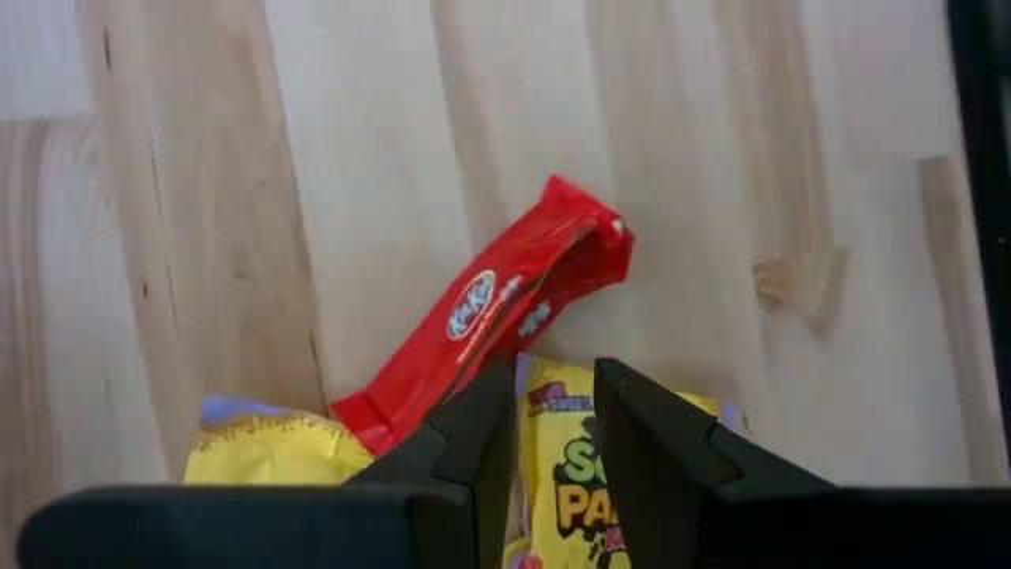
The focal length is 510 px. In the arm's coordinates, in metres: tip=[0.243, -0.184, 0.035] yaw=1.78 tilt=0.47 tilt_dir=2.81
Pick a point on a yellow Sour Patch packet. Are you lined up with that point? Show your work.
Yellow Sour Patch packet: pixel (556, 473)
Going straight down, the gripper lands at: (522, 366)
Error right in the picture ~ 0.008 m
Error up in the picture ~ -0.028 m
Picture right, in the arm's axes = (cos(yaw), sin(yaw)) = (cos(1.78), sin(1.78)) = (-0.208, 0.978)
Picture up, in the arm's axes = (-sin(yaw), cos(yaw)) = (-0.978, -0.208)
Move = error right * picture right + error up * picture up = 0.008 * (-0.208, 0.978) + (-0.028) * (-0.978, -0.208) = (0.026, 0.014) m
Goal = tip + move = (0.243, -0.184) + (0.026, 0.014) = (0.269, -0.170) m
Length of the move = sqrt(0.026**2 + 0.014**2) = 0.030 m
Lined up (within 0.02 m)? 0.030 >= 0.02, so no
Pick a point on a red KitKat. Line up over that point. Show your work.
Red KitKat: pixel (498, 308)
Going straight down, the gripper lands at: (522, 366)
Error right in the picture ~ -0.009 m
Error up in the picture ~ 0.015 m
Picture right, in the arm's axes = (cos(yaw), sin(yaw)) = (cos(1.78), sin(1.78)) = (-0.208, 0.978)
Picture up, in the arm's axes = (-sin(yaw), cos(yaw)) = (-0.978, -0.208)
Move = error right * picture right + error up * picture up = -0.009 * (-0.208, 0.978) + 0.015 * (-0.978, -0.208) = (-0.013, -0.012) m
Goal = tip + move = (0.243, -0.184) + (-0.013, -0.012) = (0.230, -0.196) m
Length of the move = sqrt((-0.013)**2 + (-0.012)**2) = 0.018 m
Already lined up (within 0.02 m)? 0.018 < 0.02, so yes
